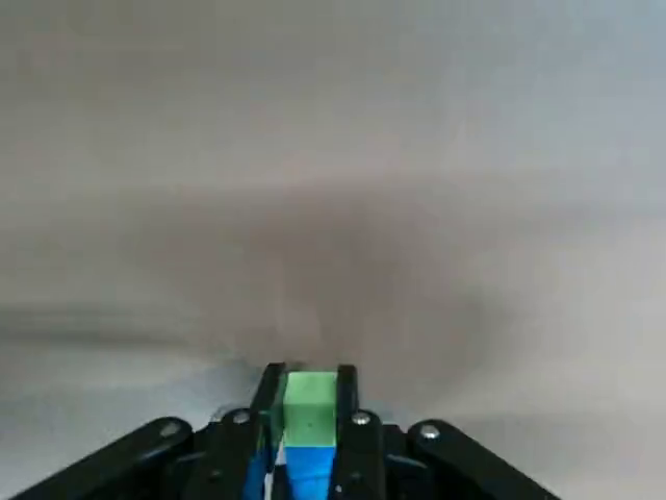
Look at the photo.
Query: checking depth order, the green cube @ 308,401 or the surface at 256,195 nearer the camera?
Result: The green cube @ 308,401.
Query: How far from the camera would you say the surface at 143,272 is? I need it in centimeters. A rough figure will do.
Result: 17 centimeters.
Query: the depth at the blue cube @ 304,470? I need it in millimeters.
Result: 153 millimeters.
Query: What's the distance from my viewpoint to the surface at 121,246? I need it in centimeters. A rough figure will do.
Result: 17 centimeters.
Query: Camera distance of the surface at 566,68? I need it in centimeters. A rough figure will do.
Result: 15 centimeters.
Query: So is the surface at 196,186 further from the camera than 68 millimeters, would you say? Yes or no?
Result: Yes.
